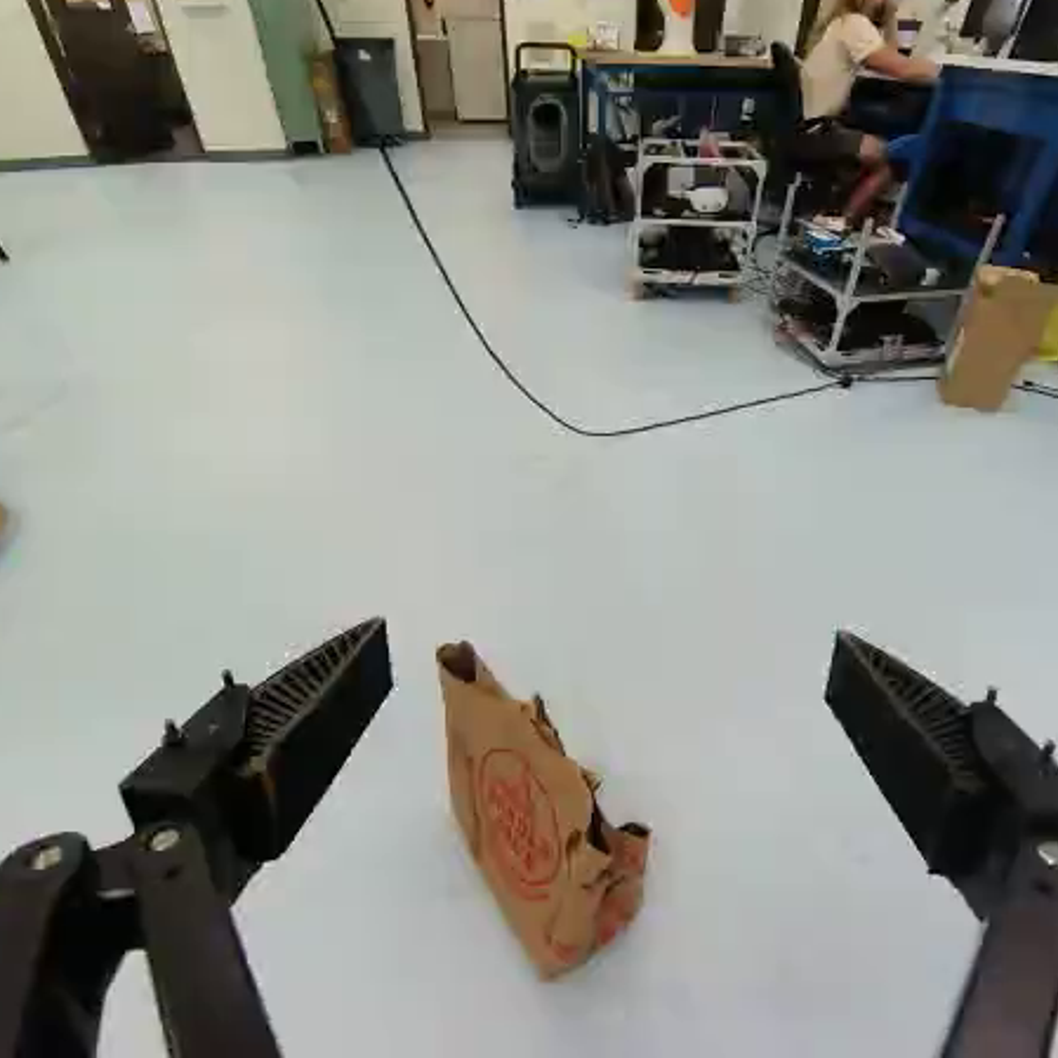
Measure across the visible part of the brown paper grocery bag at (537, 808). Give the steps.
True span ≈ 47.7 cm
Opposite edges: (445, 644), (611, 938)
Apparent span = √((611 - 445)² + (938 - 644)²) = 338 px
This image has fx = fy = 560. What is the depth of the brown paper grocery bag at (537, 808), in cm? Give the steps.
Distance = focal length × true span / apparent span = 560 × 47.7 / 338 = 79.0 cm
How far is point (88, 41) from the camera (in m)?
4.854
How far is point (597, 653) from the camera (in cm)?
122.7
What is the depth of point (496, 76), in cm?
609.9
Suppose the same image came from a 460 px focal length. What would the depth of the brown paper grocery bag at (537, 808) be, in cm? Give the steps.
Distance = focal length × true span / apparent span = 460 × 47.7 / 338 = 64.9 cm
